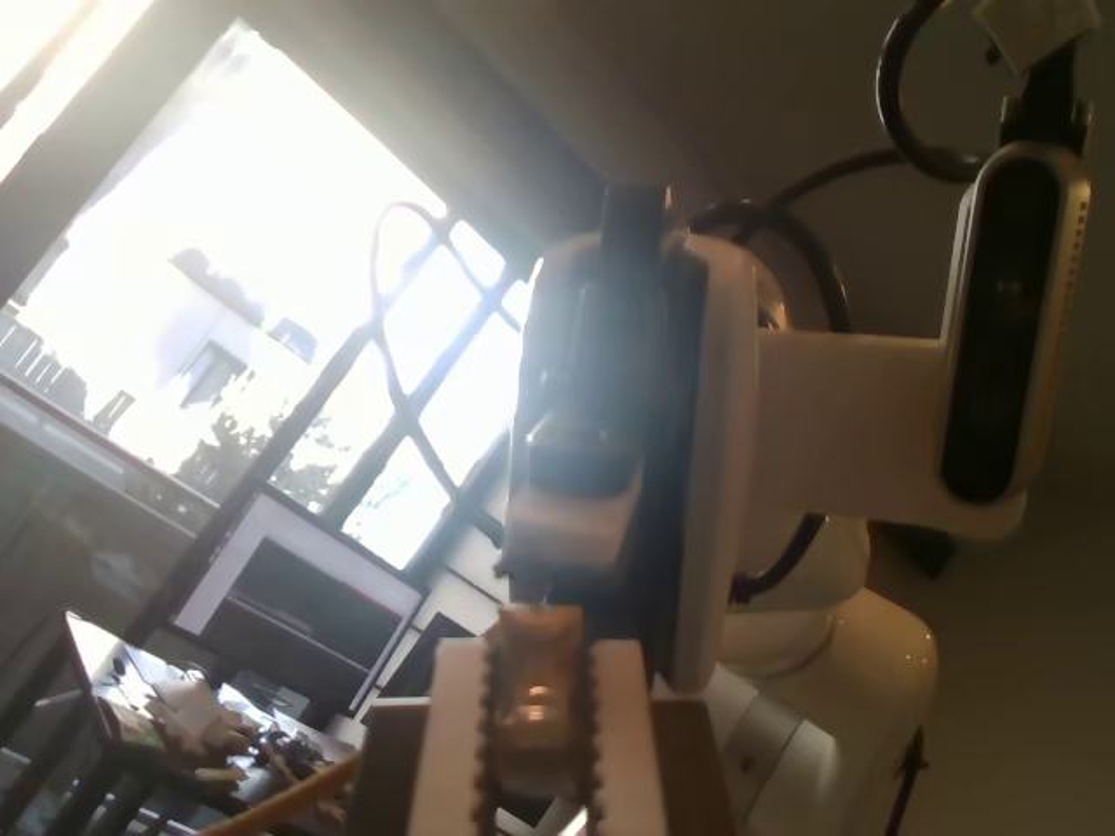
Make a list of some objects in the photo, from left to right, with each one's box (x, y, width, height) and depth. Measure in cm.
window: [0, 23, 528, 543], 307.4 cm
computer monitor: [172, 488, 253, 224], 236.6 cm

